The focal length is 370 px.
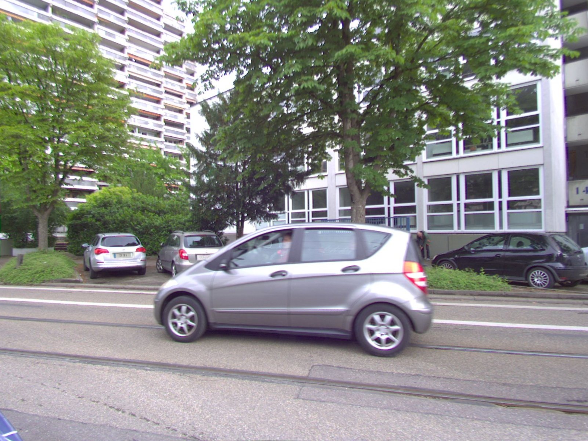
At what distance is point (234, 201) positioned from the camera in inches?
645

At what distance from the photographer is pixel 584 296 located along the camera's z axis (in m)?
7.94

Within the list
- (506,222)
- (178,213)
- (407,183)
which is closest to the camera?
(506,222)

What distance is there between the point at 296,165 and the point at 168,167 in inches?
1617

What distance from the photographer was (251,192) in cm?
1555

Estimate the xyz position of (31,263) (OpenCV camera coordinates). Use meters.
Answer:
(-8.85, 1.42, 11.85)

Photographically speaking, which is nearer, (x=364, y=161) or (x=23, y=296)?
(x=23, y=296)

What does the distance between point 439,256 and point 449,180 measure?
1956 cm

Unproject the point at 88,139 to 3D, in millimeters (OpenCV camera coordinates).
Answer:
(-7910, -3014, 13588)

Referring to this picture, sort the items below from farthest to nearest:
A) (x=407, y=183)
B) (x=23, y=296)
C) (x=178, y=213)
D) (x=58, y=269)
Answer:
(x=407, y=183), (x=178, y=213), (x=58, y=269), (x=23, y=296)

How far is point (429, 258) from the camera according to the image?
4205mm

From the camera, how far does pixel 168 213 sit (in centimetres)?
2105

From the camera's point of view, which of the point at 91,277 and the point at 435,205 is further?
the point at 435,205

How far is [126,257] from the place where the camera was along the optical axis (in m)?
11.7

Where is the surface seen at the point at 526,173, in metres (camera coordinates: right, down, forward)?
(12.26, -2.43, 20.22)

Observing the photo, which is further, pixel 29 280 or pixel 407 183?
pixel 407 183

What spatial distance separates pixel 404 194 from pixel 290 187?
1345 centimetres

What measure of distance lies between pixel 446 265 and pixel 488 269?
1.41 feet

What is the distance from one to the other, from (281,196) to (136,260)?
728 cm

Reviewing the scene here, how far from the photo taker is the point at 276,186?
1490cm

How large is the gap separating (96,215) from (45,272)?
9177mm

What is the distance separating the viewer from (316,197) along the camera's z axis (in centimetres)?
2859

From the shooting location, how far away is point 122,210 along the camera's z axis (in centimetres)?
2065
